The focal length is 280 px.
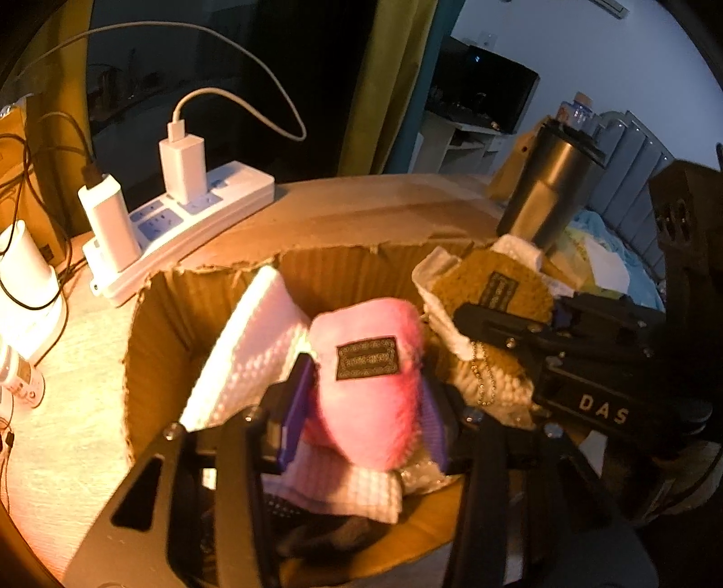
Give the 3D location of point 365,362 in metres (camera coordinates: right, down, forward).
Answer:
(0.002, 0.026, 0.101)

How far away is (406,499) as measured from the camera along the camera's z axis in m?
0.105

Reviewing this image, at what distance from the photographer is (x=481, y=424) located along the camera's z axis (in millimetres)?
70

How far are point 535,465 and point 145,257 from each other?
239 mm

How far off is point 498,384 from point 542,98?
1993mm

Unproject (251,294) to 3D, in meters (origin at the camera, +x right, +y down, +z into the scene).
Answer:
(-0.044, 0.000, 0.109)

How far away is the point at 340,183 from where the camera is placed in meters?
0.315

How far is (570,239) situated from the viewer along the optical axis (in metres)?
0.265

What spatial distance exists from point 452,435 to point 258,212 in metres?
0.250

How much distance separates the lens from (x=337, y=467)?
0.312 feet

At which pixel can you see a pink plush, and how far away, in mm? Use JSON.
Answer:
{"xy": [366, 398], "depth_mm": 96}

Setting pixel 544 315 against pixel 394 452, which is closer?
pixel 394 452

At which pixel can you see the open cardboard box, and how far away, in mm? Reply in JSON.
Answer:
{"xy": [154, 326], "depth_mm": 97}

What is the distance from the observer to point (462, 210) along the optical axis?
13.09 inches

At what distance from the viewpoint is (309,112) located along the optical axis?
2.142 feet

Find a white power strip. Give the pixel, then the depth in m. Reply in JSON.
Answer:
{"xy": [181, 222], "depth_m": 0.182}

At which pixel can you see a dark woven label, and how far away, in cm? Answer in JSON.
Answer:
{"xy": [367, 358], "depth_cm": 10.2}

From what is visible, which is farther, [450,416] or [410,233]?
[410,233]

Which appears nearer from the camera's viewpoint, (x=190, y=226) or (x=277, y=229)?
(x=190, y=226)

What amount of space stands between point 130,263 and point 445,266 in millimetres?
211

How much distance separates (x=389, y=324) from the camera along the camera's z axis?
4.34 inches

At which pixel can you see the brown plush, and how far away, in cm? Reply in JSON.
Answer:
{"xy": [497, 290], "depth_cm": 13.6}
